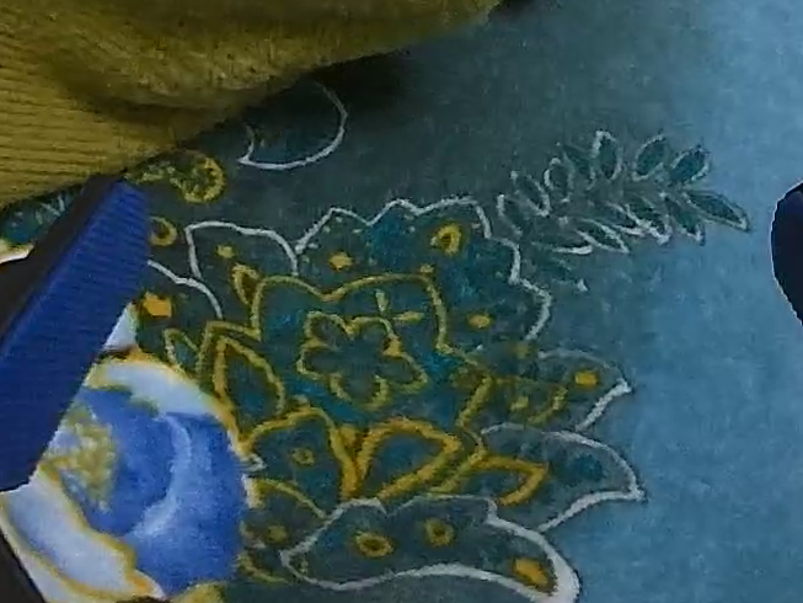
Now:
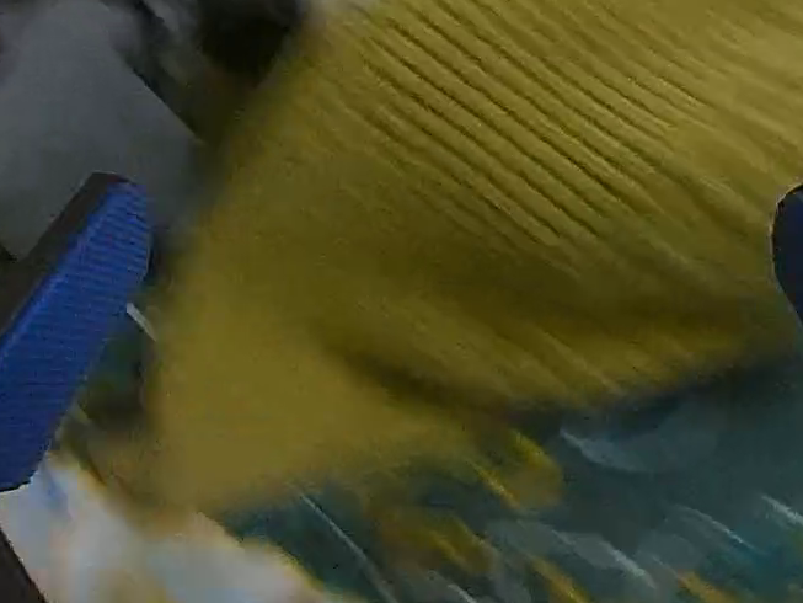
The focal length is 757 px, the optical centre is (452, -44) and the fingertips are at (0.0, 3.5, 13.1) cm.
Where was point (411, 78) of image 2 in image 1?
out of view
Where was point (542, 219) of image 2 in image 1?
out of view
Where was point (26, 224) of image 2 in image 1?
out of view
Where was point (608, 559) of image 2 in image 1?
[258, 232]
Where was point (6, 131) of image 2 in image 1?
out of view
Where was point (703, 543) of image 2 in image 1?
[331, 221]
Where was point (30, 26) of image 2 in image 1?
out of view
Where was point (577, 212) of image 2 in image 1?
out of view
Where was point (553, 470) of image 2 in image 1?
[219, 172]
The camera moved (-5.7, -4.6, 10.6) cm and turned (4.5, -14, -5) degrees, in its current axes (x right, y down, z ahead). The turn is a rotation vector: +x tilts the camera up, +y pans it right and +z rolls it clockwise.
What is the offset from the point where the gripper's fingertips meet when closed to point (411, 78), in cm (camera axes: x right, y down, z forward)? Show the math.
In image 1: out of view, so can't triangulate
Depth by eye ≈ 14.2 cm
Right of the camera = (x − centre x) × depth ÷ focal length = (411 − 452) × 14.2 ÷ 757 = -0.8 cm
Down from the camera = (y − centre y) × depth ÷ focal length = (78 − (-44)) × 14.2 ÷ 757 = 2.3 cm
From the fingertips = (right, down, depth) − fingertips = (-0.8, 2.3, 14.2) − (0.0, 3.5, 13.1) = (-0.8, -1.2, 1.1) cm
Would the fingertips close on that exact spot? maybe
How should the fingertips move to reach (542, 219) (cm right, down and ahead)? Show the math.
In image 1: out of view, so can't triangulate
Depth by eye ≈ 14.2 cm
Right of the camera ≈ 1.8 cm
Down from the camera ≈ 5.2 cm
From the fingertips = (right, down, depth) − fingertips = (1.8, 5.2, 14.2) − (0.0, 3.5, 13.1) = (1.8, 1.7, 1.1) cm
Would the fingertips close on that exact spot? no
